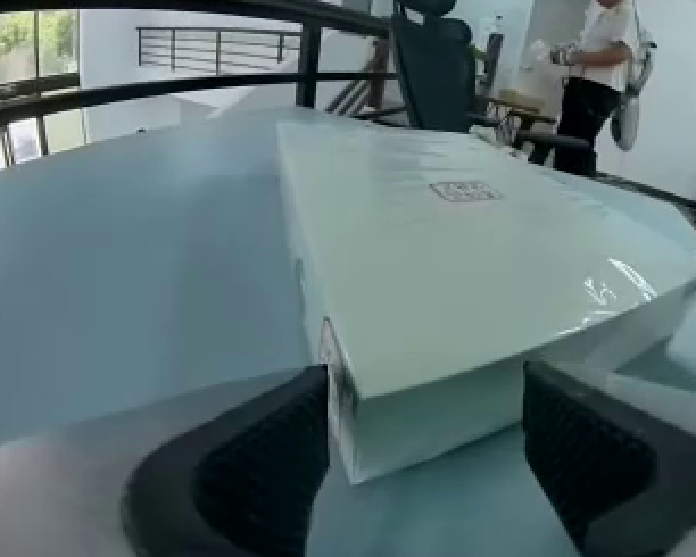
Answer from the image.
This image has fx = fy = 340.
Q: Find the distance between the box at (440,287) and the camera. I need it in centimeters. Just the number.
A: 11.7
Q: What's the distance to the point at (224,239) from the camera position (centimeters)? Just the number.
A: 27.1
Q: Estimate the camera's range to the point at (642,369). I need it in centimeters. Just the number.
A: 16.3
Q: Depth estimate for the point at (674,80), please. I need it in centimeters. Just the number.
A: 197.7
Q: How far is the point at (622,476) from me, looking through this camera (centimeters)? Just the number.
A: 5.6
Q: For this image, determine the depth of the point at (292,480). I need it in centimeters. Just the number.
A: 8.7
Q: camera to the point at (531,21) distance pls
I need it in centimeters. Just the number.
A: 358.7
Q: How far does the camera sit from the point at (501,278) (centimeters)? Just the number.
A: 11.8
